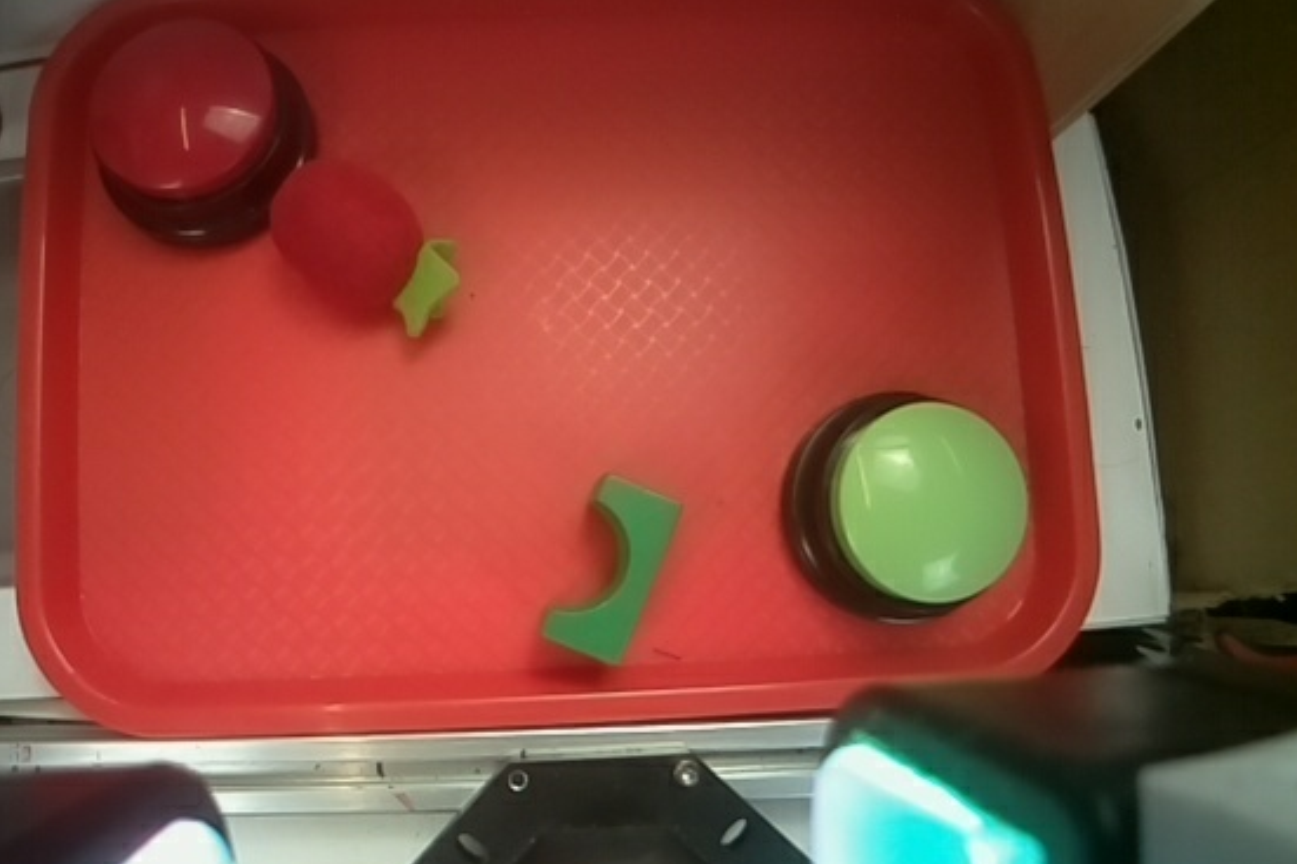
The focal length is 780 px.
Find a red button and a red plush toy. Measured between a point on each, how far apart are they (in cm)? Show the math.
Red button: pixel (177, 116), depth ≈ 27.9 cm
Red plush toy: pixel (344, 231), depth ≈ 27.3 cm
Difference in the image plane ≈ 8.1 cm
Depth difference = 27.9 - 27.3 = 0.6 cm
Distance = √(difference in the image plane² + depth difference²) = √(8.1² + 0.6²) = 8.1 cm
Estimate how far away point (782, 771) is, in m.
0.295
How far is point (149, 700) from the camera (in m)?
0.291
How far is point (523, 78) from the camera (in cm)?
31.5
